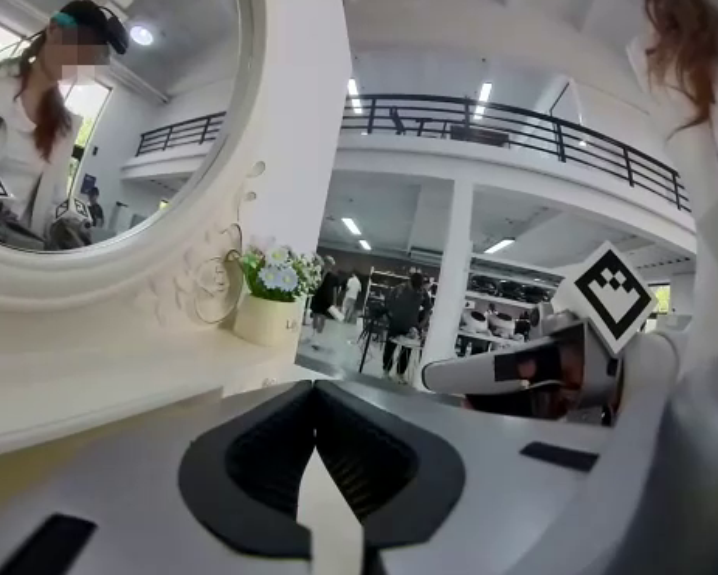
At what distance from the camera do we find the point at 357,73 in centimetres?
287.9

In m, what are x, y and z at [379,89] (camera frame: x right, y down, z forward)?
(0.426, -2.994, 2.890)

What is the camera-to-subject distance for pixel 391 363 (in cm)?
289.7

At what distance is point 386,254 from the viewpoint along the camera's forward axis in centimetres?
388.2

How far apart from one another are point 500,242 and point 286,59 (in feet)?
13.11

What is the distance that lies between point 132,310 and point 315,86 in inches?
26.88

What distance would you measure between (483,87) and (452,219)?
267.2cm

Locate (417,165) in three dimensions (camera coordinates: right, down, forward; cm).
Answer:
(64.6, -125.5, 225.1)

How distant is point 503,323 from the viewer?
7.547 ft

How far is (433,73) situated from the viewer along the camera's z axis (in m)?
2.72

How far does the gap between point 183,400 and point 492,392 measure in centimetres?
26.8

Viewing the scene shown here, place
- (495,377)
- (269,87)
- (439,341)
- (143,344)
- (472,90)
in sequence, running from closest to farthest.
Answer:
(495,377), (143,344), (269,87), (439,341), (472,90)

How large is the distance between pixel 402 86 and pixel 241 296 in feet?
13.09

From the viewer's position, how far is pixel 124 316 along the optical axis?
0.610 feet

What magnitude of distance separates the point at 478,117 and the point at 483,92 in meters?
1.08

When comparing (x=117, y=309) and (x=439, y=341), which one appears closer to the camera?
(x=117, y=309)

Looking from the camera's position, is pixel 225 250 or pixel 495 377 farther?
pixel 225 250

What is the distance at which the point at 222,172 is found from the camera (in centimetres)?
27.3

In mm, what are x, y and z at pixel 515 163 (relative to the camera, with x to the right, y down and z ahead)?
(1661, -1225, 2069)

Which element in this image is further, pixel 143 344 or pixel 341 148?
pixel 341 148

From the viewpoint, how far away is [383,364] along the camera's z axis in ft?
9.61

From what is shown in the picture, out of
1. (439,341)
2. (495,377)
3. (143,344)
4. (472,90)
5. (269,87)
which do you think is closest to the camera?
(495,377)

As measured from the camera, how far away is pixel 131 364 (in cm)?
16.8
